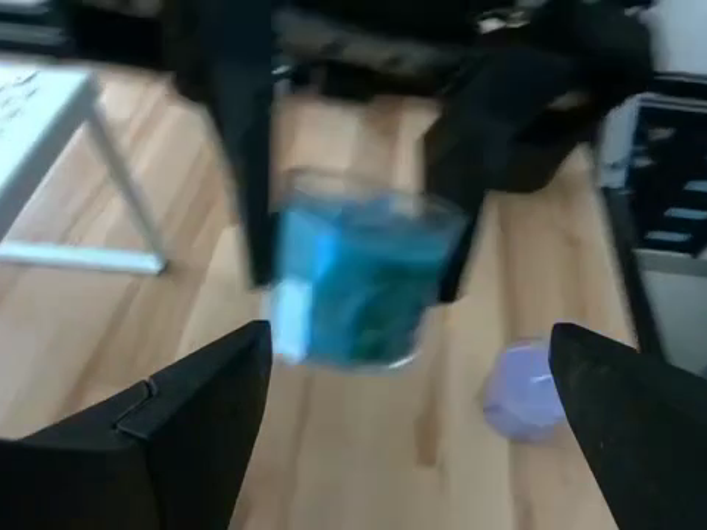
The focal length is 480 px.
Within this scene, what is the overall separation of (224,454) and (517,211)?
0.377 m

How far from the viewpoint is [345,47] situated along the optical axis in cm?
15.1

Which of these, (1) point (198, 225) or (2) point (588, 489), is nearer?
(2) point (588, 489)

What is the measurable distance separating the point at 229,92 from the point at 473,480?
0.828ft

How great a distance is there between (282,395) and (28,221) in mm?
260

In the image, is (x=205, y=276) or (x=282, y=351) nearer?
(x=282, y=351)

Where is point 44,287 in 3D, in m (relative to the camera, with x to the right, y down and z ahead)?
(-0.225, 0.017, 0.353)

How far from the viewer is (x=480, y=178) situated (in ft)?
0.453

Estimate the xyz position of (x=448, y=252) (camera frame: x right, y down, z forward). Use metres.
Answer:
(0.024, -0.003, 0.121)

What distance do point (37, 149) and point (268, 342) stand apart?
0.571ft

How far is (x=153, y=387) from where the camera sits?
0.074 metres

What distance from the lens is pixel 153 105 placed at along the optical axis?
0.487m

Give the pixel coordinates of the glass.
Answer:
(358, 280)

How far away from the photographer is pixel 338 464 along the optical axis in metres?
0.282

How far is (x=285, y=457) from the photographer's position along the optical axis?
0.284m

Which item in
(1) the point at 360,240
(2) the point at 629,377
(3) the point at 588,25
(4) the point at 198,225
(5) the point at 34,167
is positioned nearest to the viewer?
(2) the point at 629,377

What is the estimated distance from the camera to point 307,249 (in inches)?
4.54

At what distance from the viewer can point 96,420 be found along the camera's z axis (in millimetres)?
65
